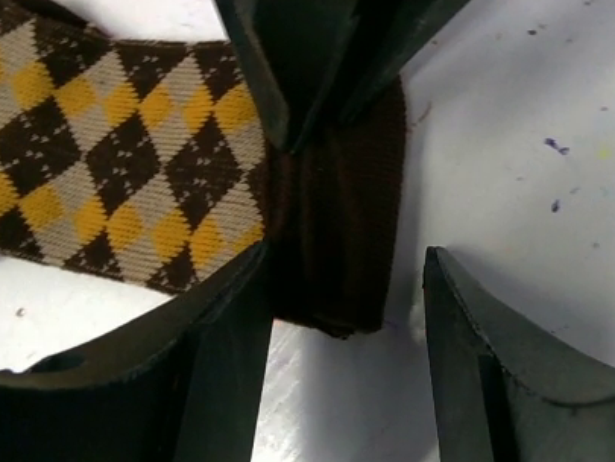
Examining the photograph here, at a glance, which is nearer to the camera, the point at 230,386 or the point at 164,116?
the point at 230,386

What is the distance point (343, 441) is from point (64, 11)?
16.6cm

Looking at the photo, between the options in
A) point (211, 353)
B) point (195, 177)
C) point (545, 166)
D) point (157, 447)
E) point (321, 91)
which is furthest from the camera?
point (195, 177)

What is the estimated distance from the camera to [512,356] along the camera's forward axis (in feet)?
0.262

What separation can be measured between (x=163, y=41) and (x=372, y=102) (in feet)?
0.246

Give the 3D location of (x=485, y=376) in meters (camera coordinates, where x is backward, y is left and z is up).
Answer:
(-0.073, -0.022, -0.018)

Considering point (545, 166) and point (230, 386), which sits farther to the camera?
point (545, 166)

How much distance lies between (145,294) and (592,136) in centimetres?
13.5

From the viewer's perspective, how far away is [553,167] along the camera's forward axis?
0.477 feet

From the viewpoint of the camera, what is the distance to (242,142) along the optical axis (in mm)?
168

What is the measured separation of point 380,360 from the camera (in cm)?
15.4

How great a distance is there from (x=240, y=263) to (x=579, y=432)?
9.0cm

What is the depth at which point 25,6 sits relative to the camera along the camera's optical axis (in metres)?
0.202

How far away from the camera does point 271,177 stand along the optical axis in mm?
161

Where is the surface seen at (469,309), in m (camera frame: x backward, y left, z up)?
(-0.099, -0.027, -0.013)

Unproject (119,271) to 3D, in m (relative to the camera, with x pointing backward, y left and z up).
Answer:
(-0.177, 0.053, -0.011)

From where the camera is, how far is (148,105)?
7.27 inches

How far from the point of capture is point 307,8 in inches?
3.46

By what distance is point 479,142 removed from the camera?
0.505ft

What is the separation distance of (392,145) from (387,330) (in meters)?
0.048

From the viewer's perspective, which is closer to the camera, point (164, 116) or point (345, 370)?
point (345, 370)

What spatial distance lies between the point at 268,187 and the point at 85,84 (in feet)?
0.251

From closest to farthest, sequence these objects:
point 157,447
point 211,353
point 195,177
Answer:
point 157,447
point 211,353
point 195,177
